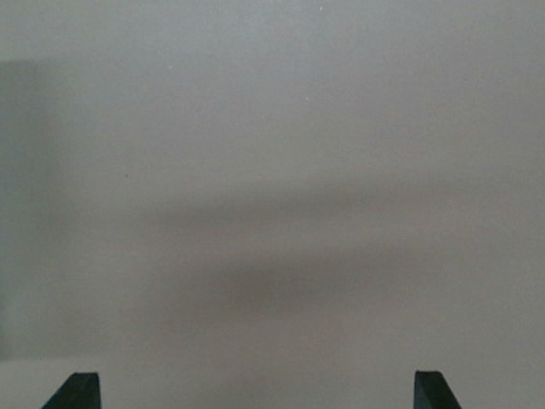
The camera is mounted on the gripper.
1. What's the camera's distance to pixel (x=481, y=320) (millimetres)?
598 millimeters.
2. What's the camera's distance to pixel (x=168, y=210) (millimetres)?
576 millimeters.
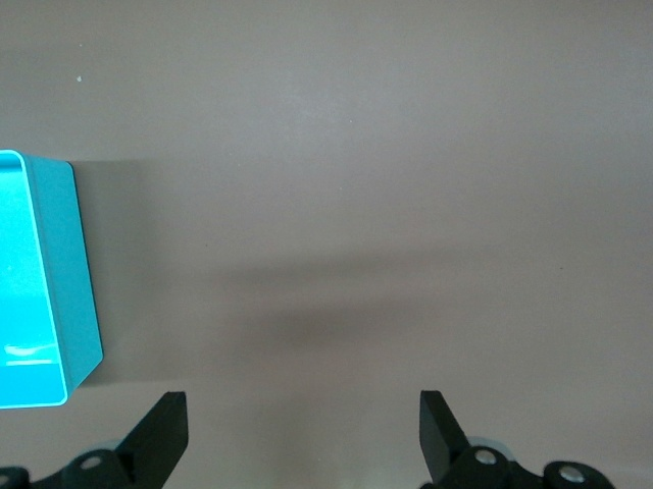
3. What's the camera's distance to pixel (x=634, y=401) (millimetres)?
620 millimeters.
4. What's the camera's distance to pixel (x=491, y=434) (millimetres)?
631 millimeters.
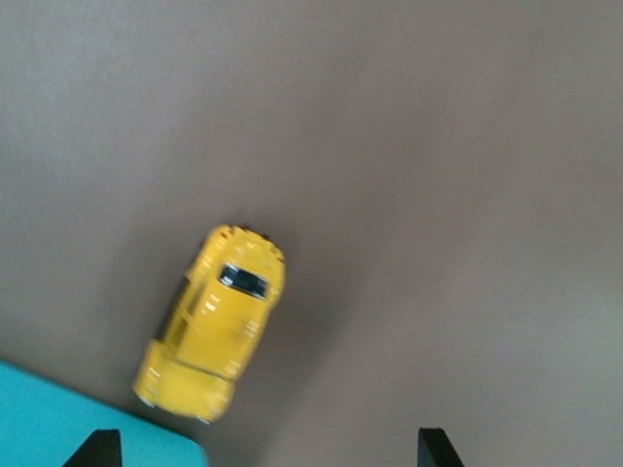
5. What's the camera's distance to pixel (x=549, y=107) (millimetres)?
293 millimeters.
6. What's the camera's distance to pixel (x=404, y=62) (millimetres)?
264 millimeters.
